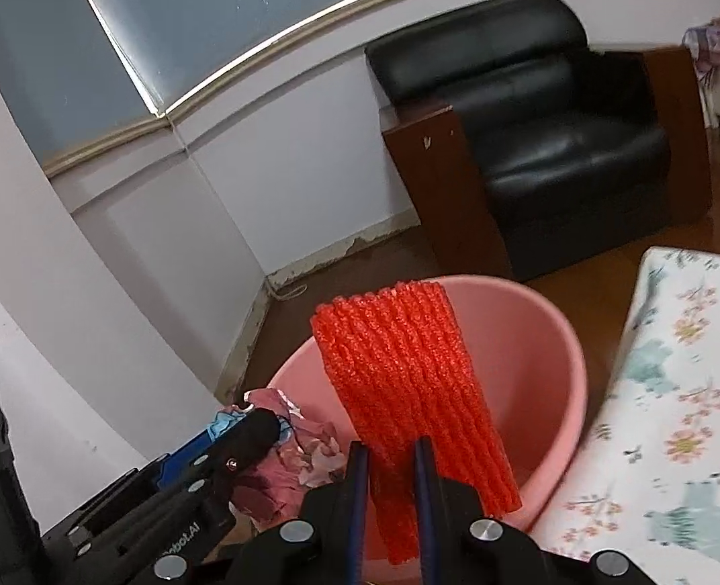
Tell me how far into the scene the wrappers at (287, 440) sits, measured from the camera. 19.3 cm
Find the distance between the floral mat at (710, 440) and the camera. 14.3 cm
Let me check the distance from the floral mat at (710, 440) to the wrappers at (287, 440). 22.0 cm
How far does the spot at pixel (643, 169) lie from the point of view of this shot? 86.8 cm
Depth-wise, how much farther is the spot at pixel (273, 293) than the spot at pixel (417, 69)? 62.9 cm
